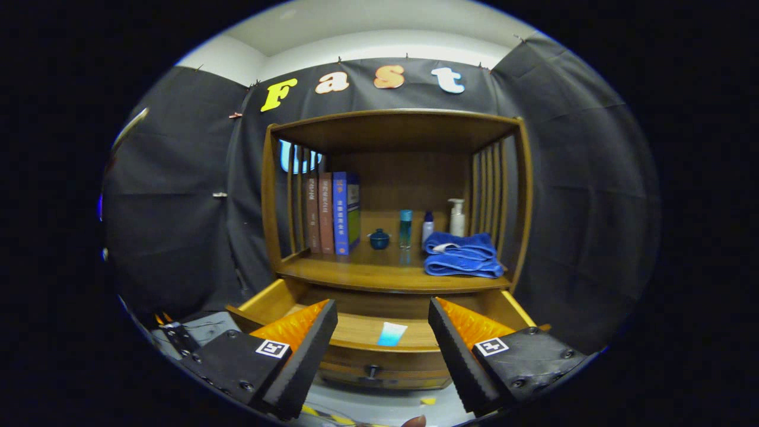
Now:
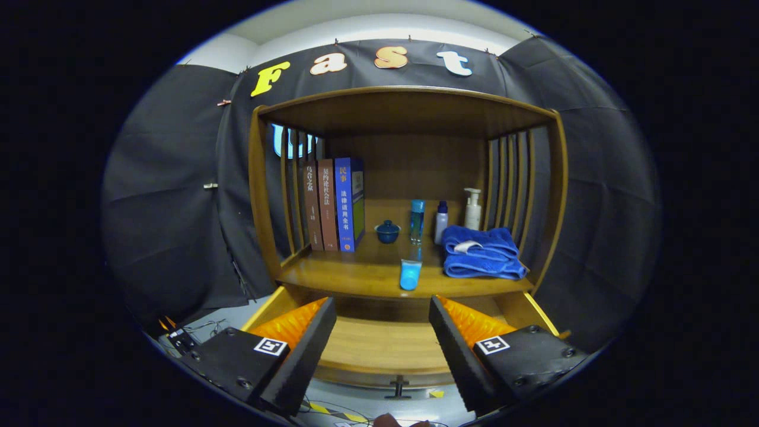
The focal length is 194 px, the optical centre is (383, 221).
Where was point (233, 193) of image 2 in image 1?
[241, 203]
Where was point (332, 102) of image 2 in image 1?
[330, 125]
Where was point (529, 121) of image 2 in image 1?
[500, 132]
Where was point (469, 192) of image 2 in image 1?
[452, 202]
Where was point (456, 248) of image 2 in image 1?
[435, 248]
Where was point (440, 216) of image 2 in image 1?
[426, 224]
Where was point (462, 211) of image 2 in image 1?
[448, 220]
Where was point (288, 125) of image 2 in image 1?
[295, 142]
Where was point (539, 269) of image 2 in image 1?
[514, 268]
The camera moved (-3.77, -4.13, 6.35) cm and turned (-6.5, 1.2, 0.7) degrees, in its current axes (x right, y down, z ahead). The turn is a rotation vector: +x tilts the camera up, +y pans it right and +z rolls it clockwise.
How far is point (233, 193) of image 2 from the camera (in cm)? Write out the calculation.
In image 1: (241, 203)
Lens distortion: too large to triangulate
Depth ~ 96.5 cm
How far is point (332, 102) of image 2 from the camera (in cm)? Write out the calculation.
In image 1: (330, 125)
Lens distortion: too large to triangulate
Depth ~ 26.3 cm
